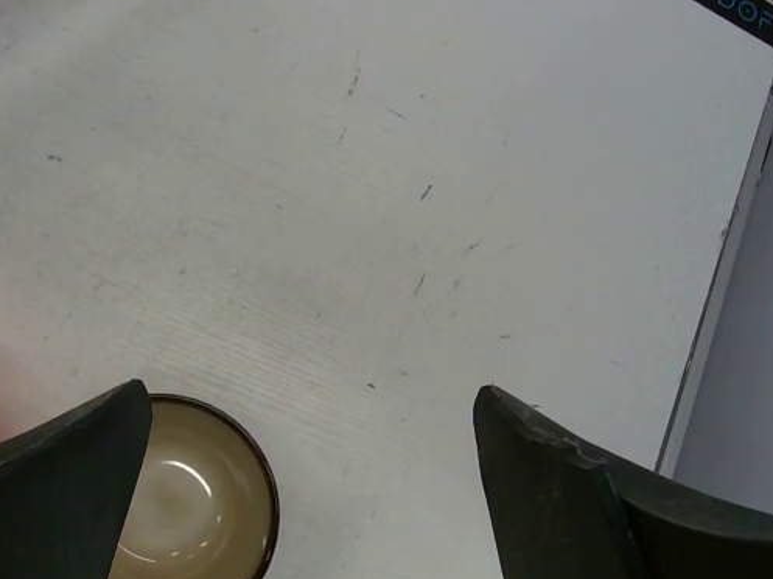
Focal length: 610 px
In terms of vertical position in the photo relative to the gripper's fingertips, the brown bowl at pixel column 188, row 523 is further down.
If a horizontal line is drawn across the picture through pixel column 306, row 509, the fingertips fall above it.
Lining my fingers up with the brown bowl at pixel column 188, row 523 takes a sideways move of 7.2 centimetres to the left.
